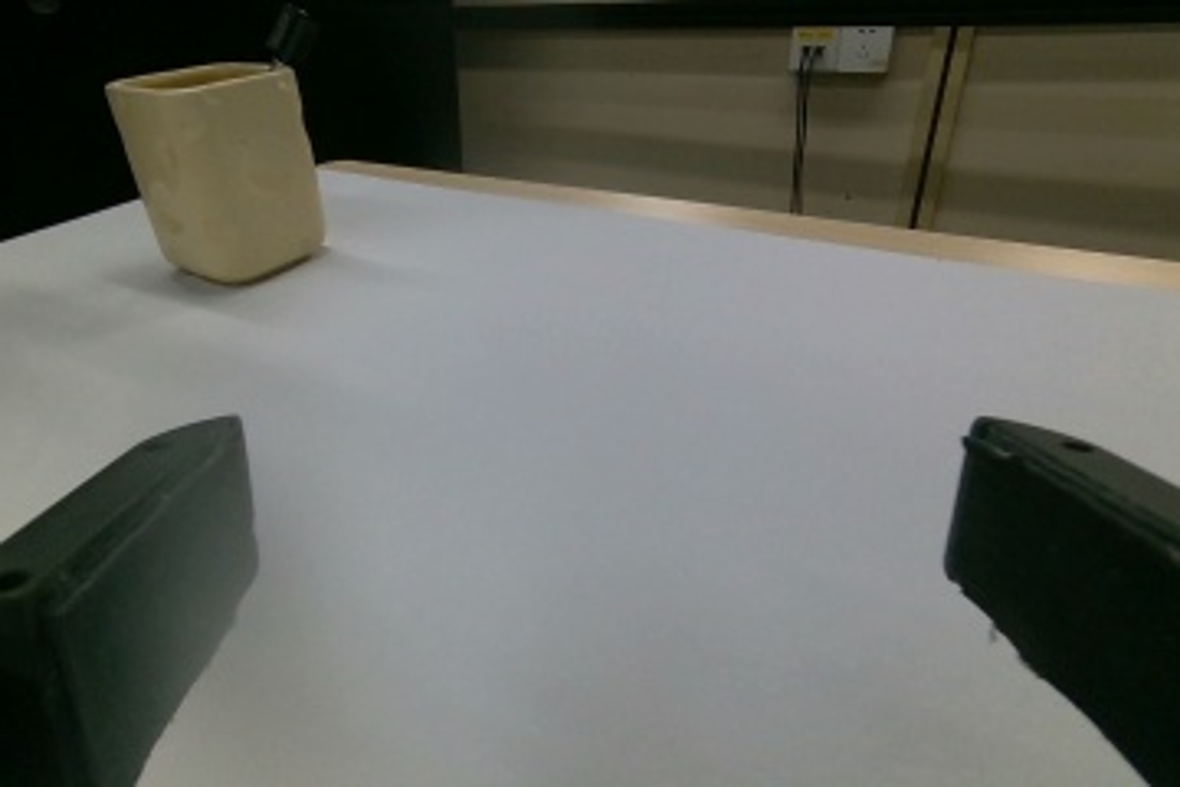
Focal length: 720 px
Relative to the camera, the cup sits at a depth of 36 cm.
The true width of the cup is 9 cm.
